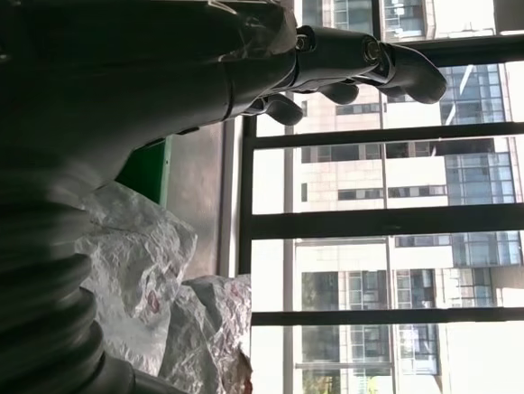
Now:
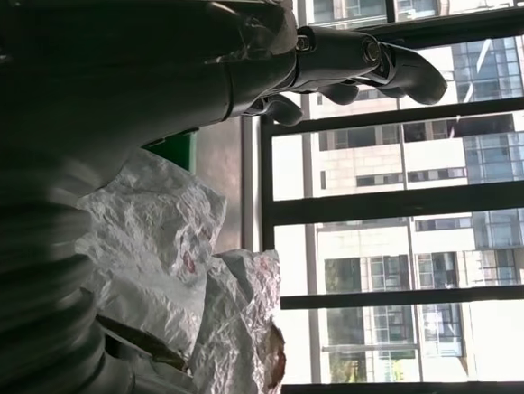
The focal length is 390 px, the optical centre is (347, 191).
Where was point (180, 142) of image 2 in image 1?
[154, 173]
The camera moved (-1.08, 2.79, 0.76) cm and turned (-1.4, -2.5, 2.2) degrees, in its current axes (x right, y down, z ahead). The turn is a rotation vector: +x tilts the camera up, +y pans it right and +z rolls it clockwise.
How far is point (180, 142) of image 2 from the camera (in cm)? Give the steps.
Match in image 1: (154, 173)
Lens distortion: small
Corrected for the turn = (154, 173) rotated by (1.4, 2.5, -2.2) degrees = (174, 171)
Shift in y = 171 − 142 = 29 px
Pixels from centre = 171 − 191 = -20 px
Depth = (focal length × move down − pixels from centre × move ahead) ÷ shift = (390 × 2.79 − (-20) × 0.76) ÷ 29 = (1088.1 − (-15.2)) ÷ 29 = 1103.3 ÷ 29 = 38.0 cm
